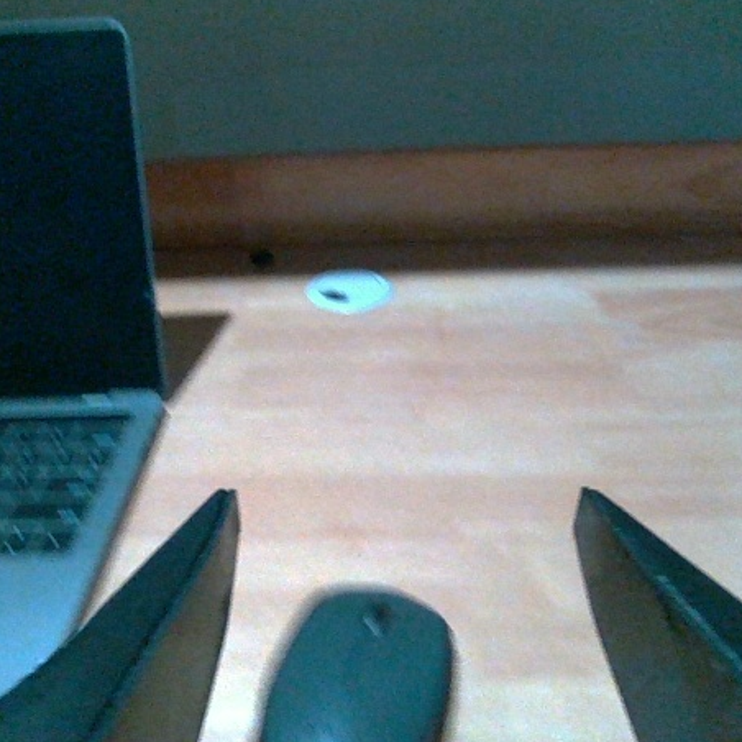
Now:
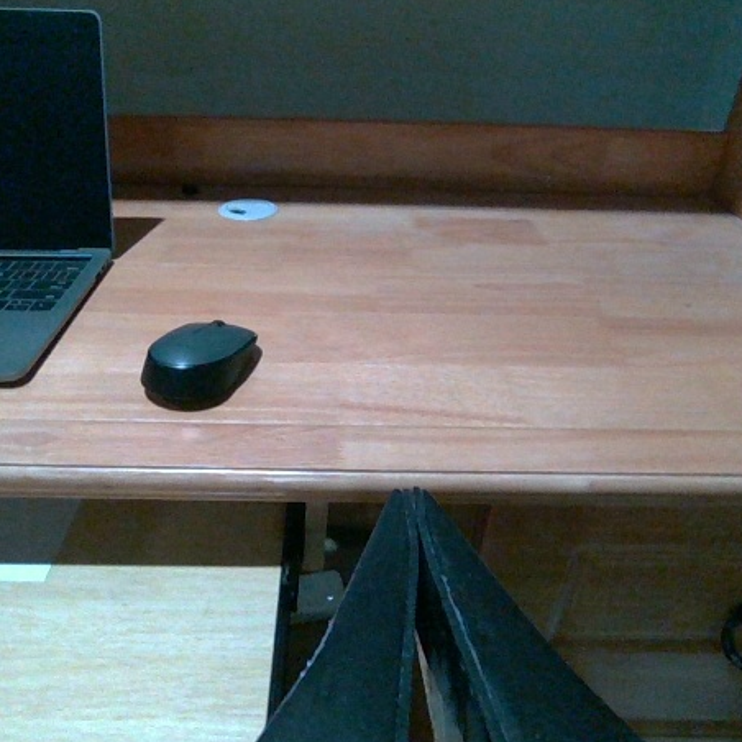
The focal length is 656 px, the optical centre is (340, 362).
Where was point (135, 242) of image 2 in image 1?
[194, 364]
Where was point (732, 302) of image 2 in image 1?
out of view
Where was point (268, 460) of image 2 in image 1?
out of view
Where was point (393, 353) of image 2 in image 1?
hidden
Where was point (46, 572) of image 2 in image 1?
out of view
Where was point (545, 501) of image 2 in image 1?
out of view
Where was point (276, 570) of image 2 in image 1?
out of view
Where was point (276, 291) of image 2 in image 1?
[435, 471]
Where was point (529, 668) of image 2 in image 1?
on the gripper
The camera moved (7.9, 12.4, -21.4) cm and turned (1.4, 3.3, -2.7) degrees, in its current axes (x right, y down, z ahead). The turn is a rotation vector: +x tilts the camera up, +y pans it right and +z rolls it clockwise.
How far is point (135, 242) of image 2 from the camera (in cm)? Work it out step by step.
Match in image 1: (194, 364)
Lens distortion: small
With the camera's turn undone = (194, 364) rotated by (-1.4, -3.3, 2.7) degrees = (153, 372)
Disparity in y = 372 − 242 = 130 px
Pixels from centre = 372 − 362 = 10 px
Depth = (focal length × move down − pixels from centre × move ahead) ÷ disparity = (656 × 12.4 − 10 × (-21.4)) ÷ 130 = (8134.4 − (-214)) ÷ 130 = 8348.4 ÷ 130 = 64.2 cm
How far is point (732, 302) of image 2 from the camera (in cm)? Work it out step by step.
Match in image 1: out of view, so can't triangulate
Estimated depth ≈ 53.8 cm
